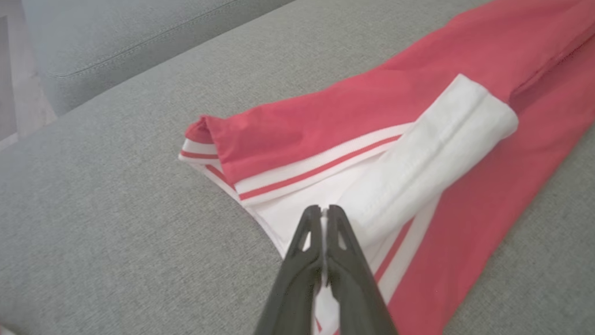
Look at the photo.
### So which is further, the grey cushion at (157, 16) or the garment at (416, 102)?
the grey cushion

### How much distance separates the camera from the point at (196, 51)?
33 cm

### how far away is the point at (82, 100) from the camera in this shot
43 cm

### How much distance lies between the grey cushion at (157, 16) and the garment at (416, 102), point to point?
44 cm

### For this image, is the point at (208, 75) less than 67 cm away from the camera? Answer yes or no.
yes

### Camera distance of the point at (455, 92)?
14 cm

